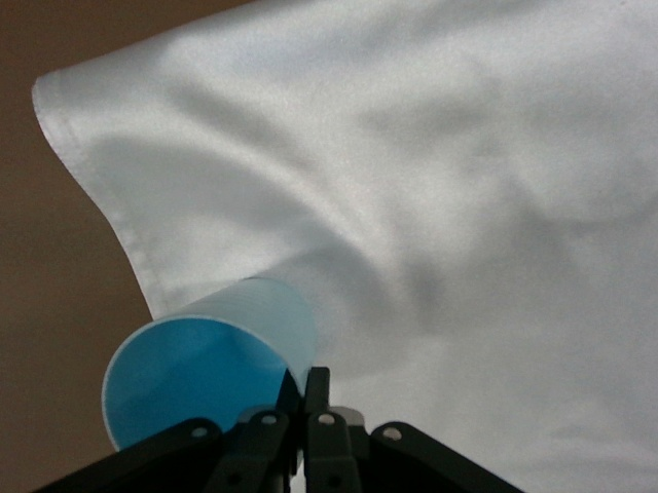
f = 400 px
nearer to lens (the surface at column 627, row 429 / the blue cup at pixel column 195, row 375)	The blue cup at pixel column 195, row 375.
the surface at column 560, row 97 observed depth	18.8 cm.
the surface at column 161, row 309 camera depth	22.5 cm.
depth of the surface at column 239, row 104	18.9 cm.
